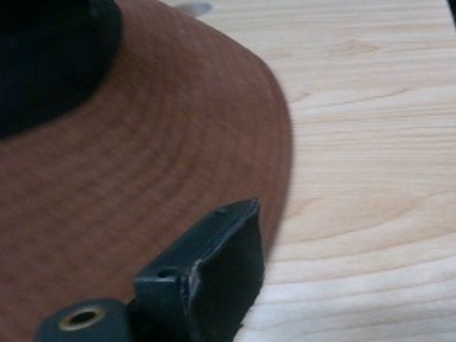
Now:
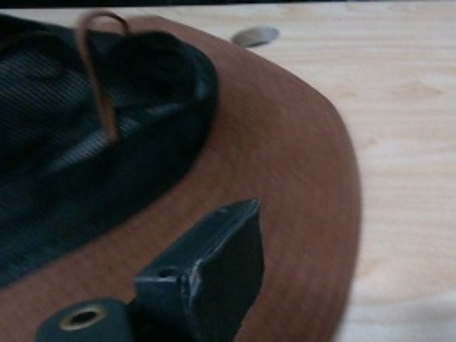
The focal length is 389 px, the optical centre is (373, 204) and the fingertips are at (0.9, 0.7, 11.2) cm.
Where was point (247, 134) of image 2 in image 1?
[160, 80]
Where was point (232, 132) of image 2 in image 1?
[141, 75]
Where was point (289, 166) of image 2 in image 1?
[213, 115]
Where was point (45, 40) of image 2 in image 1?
out of view
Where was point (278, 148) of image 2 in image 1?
[200, 99]
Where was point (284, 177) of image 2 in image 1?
[206, 125]
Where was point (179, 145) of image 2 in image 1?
[68, 75]
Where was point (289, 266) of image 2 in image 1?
[207, 207]
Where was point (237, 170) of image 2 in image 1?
[148, 113]
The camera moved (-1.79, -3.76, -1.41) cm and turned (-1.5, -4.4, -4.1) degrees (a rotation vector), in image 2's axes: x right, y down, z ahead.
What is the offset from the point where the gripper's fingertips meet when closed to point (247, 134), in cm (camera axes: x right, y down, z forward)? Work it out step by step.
In image 1: (160, 80)
Lens distortion: small
Without the rotation = (160, 80) rotated by (1.5, 4.4, 4.1) degrees = (205, 60)
Parallax in y = 60 − 134 = -74 px
Pixels from centre = 60 − 204 = -144 px
Depth = (focal length × move down − pixels from centre × move ahead) ÷ parallax = (389 × (-3.76) − (-144) × (-1.41)) ÷ (-74) = (-1462.64 − 203.04) ÷ (-74) = -1665.68 ÷ (-74) = 22.5 cm
Right of the camera = (x − centre x) × depth ÷ focal length = (247 − 373) × 22.5 ÷ 389 = -7.3 cm
Down from the camera = (y − centre y) × depth ÷ focal length = (134 − 204) × 22.5 ÷ 389 = -4.0 cm
Offset = (right, down, depth) − fingertips = (-7.3, -4.0, 22.5) − (0.9, 0.7, 11.2) = (-8.2, -4.7, 11.3) cm
Between the fingers? no
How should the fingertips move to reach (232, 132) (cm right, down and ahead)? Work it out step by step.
In image 1: (141, 75)
Lens distortion: small
Without the rotation = (141, 75) rotated by (1.5, 4.4, 4.1) degrees = (188, 54)
Parallax in y = 54 − 132 = -78 px
Pixels from centre = 54 − 204 = -150 px
Depth = (focal length × move down − pixels from centre × move ahead) ÷ parallax = (389 × (-3.76) − (-150) × (-1.41)) ÷ (-78) = (-1462.64 − 211.5) ÷ (-78) = -1674.14 ÷ (-78) = 21.5 cm
Right of the camera = (x − centre x) × depth ÷ focal length = (232 − 373) × 21.5 ÷ 389 = -7.8 cm
Down from the camera = (y − centre y) × depth ÷ focal length = (132 − 204) × 21.5 ÷ 389 = -4.0 cm
Offset = (right, down, depth) − fingertips = (-7.8, -4.0, 21.5) − (0.9, 0.7, 11.2) = (-8.7, -4.7, 10.3) cm
Between the fingers? no
